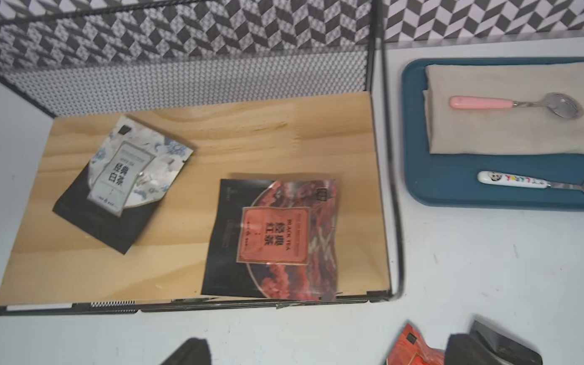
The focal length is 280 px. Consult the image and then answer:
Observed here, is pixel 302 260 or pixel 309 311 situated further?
pixel 309 311

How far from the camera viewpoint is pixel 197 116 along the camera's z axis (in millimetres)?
249

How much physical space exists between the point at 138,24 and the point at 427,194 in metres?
0.496

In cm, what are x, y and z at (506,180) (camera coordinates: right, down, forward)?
(27.8, -0.3, 35.1)

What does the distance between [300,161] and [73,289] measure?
0.190 metres

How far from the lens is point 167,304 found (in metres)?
0.204

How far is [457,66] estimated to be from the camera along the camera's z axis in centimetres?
43.2

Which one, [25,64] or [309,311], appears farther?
[25,64]

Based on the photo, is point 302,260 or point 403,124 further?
point 403,124

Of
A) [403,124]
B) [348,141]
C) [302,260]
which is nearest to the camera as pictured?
[302,260]

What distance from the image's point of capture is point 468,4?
42.2 cm

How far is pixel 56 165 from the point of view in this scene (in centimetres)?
25.3

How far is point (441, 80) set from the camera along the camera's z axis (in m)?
0.422

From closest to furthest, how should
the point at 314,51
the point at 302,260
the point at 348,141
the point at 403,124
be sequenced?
the point at 302,260, the point at 348,141, the point at 403,124, the point at 314,51

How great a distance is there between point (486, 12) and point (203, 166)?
1.609ft

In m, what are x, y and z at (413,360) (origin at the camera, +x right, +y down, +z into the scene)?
(0.133, 0.182, 0.300)

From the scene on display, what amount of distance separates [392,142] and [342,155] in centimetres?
21.5

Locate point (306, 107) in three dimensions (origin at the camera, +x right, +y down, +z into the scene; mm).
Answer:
(13, -60, 239)

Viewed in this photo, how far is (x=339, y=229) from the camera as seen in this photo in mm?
201

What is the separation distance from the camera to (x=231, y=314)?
34.6 cm

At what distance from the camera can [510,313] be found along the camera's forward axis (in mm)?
311

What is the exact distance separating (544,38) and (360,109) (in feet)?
1.520

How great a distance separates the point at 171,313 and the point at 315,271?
0.837 ft
